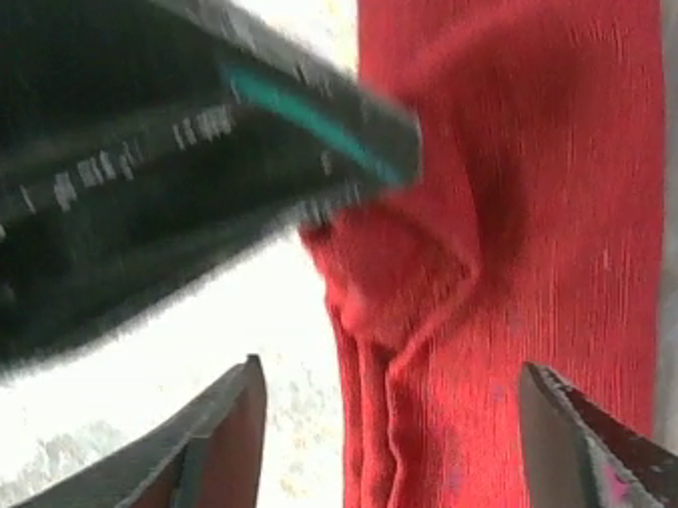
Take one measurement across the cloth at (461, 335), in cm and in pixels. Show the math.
Real size ≈ 8.0 cm
Edge pixels: (335, 335), (654, 335)
Size in the image = 654 - 335 = 319 px
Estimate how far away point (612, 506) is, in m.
0.09
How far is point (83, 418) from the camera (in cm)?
33.9
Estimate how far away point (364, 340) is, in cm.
19.9
